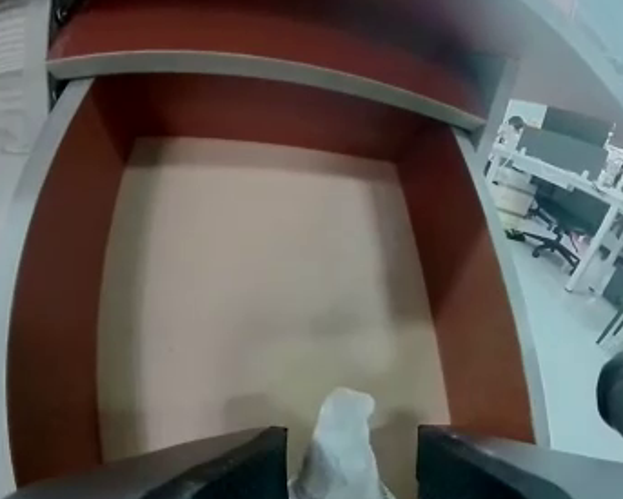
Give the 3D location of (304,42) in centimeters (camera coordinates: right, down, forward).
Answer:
(-0.5, -8.5, 10.2)

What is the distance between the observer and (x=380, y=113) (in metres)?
0.152

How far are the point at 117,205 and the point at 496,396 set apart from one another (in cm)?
21.1

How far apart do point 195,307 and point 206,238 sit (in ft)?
0.114

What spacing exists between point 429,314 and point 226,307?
112 millimetres

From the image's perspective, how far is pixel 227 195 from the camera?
0.487ft

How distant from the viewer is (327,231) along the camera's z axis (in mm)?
154

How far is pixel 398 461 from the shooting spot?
4.24 inches

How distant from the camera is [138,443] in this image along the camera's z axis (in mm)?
89

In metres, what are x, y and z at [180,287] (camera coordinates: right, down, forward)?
(-0.061, 0.016, 0.122)

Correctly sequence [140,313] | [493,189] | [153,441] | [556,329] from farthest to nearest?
[493,189]
[556,329]
[140,313]
[153,441]

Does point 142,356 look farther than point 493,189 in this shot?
No

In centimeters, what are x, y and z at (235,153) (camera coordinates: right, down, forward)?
(-4.6, -5.8, 16.2)

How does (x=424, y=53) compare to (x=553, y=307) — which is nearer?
(x=424, y=53)

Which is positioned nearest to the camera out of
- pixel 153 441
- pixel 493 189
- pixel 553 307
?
pixel 153 441

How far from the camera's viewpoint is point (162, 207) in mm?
136

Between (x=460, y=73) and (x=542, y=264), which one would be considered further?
(x=542, y=264)

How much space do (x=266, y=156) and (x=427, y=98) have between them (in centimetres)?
9.6

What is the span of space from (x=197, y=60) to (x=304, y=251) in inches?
3.87

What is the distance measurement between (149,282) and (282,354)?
70 millimetres

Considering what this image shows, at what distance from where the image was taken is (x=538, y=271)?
1.670m

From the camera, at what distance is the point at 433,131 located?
0.155 meters

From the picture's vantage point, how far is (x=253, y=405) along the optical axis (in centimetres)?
10.8
